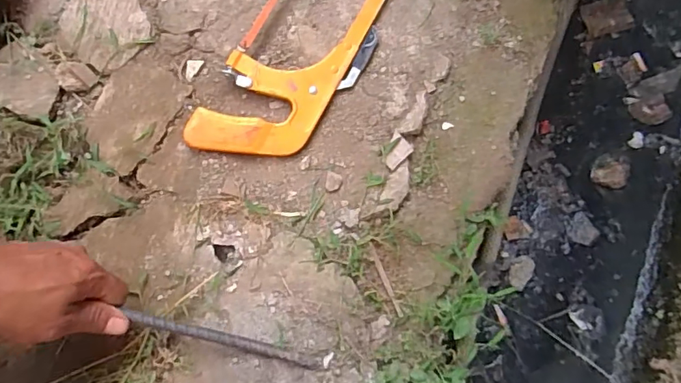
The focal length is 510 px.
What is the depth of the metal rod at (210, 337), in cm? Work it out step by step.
Edge pixels: (124, 314), (322, 364)
Real span ≈ 18.5 cm
Apparent span = √((322 - 124)² + (364 - 314)²) = 204 px
Distance from the camera = focal length × real span / apparent span = 510 × 18.5 / 204 = 46.2 cm
